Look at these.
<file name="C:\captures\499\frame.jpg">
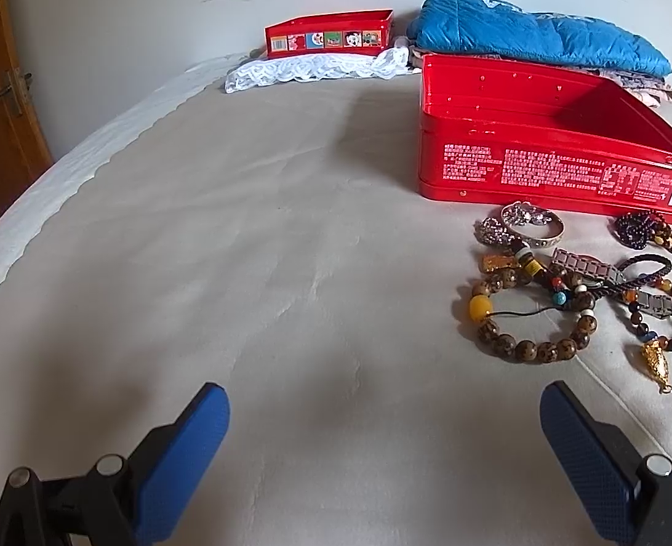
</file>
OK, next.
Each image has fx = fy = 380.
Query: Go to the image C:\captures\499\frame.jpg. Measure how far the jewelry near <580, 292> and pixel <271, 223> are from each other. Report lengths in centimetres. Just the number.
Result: 21.5
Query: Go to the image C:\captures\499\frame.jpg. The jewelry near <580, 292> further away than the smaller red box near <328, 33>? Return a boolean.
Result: false
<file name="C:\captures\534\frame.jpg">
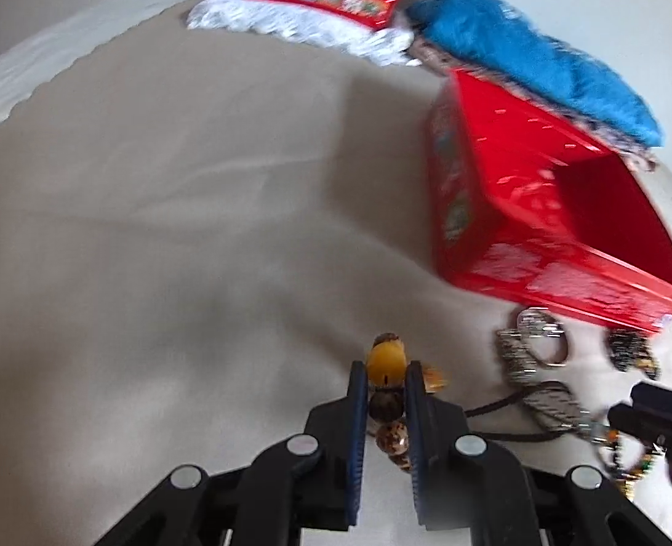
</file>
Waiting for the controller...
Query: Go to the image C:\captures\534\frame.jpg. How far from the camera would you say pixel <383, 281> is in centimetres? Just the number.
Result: 22.6
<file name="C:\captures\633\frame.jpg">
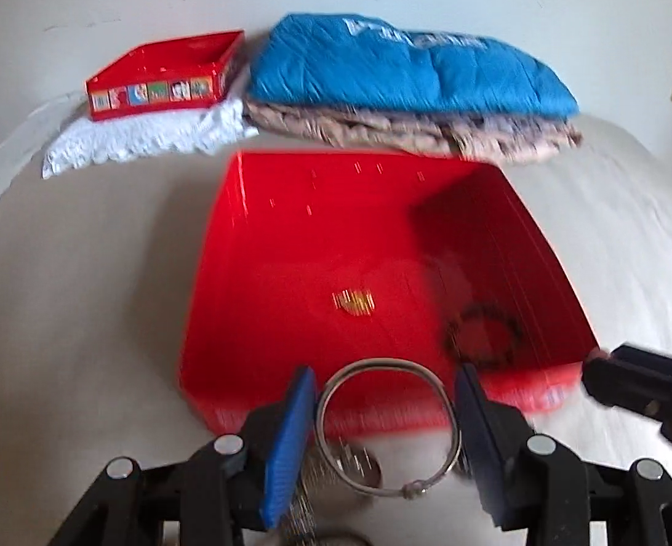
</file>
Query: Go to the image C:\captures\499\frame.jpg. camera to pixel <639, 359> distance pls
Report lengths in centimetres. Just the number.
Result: 15.7
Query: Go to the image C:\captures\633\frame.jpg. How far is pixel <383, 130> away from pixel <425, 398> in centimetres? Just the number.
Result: 37.9
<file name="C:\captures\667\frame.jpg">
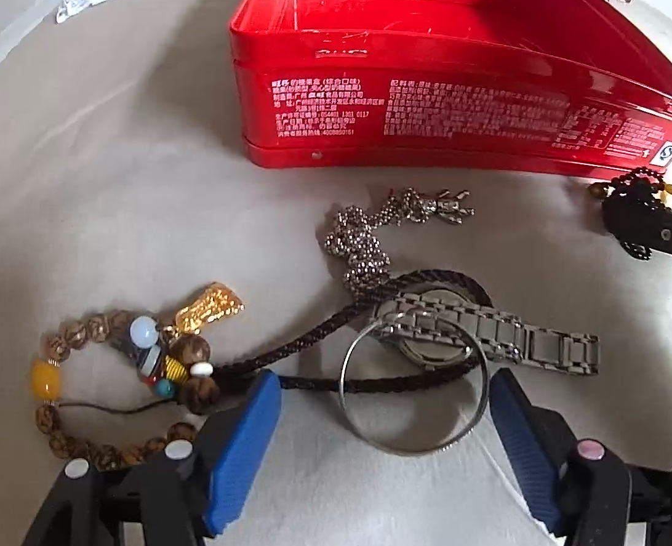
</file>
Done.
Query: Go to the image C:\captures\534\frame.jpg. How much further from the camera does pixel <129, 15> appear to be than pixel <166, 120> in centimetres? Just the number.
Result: 14.5
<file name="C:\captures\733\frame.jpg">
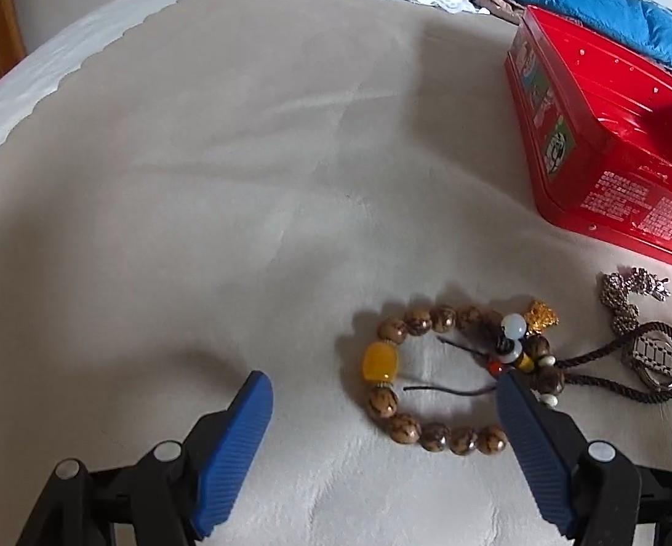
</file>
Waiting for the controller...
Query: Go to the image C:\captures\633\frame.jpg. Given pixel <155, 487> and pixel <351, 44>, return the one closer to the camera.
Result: pixel <155, 487>
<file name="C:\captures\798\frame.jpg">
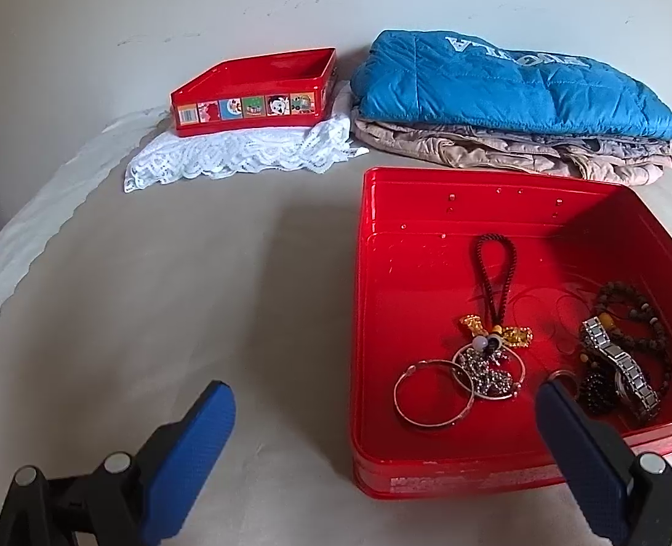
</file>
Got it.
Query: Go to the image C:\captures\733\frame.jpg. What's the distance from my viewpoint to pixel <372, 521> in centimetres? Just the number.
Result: 11.0
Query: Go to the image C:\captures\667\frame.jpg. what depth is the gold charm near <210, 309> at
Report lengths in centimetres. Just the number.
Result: 13.0
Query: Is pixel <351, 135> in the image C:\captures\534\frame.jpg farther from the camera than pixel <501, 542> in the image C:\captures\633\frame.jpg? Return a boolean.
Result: true
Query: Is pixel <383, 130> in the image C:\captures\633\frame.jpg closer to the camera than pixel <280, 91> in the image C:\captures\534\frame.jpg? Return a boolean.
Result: false
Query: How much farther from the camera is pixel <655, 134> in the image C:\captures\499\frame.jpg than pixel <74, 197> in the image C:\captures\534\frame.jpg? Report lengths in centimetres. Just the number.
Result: 5.7
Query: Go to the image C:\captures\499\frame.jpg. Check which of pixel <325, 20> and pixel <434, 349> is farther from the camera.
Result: pixel <325, 20>
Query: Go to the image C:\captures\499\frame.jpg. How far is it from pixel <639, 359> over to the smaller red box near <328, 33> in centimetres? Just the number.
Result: 66.5
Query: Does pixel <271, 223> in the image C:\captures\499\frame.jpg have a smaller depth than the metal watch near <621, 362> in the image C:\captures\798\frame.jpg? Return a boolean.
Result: false
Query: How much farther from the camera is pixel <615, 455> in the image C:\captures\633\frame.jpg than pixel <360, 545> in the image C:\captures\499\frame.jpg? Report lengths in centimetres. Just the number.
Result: 8.1
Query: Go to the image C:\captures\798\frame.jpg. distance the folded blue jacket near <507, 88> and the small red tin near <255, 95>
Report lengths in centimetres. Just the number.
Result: 32.8
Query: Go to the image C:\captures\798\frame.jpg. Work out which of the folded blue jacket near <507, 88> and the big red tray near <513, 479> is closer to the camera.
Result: big red tray
